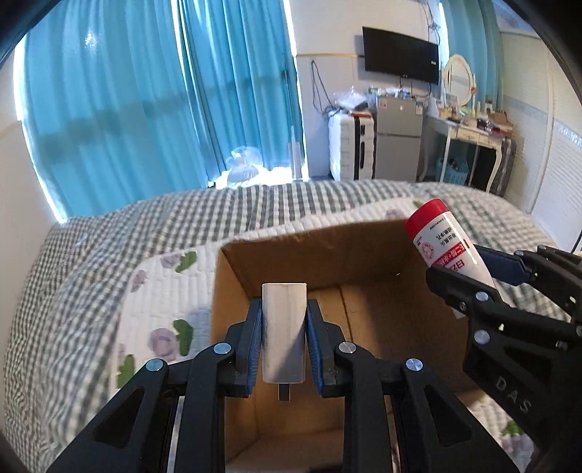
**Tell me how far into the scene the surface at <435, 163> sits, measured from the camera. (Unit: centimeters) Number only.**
161.8

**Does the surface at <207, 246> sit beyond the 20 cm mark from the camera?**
Yes.

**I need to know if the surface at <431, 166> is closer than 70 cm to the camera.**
No.

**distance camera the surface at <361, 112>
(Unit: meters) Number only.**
1.270

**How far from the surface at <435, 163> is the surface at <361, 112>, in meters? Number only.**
0.955

